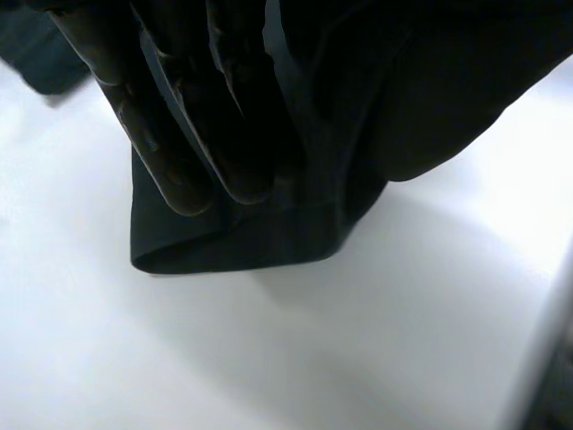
I want to know how far pixel (x=445, y=295) is from the camera. Measure in cm.

The camera sees pixel (x=445, y=295) at a depth of 20.6 centimetres.

Tell me the distance from the viewpoint to pixel (x=115, y=369). Measure in cm.

Seen from the camera, pixel (x=115, y=369) lies at a depth of 22.0 centimetres.

Which is further into the scene, pixel (x=481, y=278) or pixel (x=74, y=190)?

In terms of distance to the camera, between pixel (x=481, y=278) and pixel (x=74, y=190) the larger belongs to pixel (x=74, y=190).

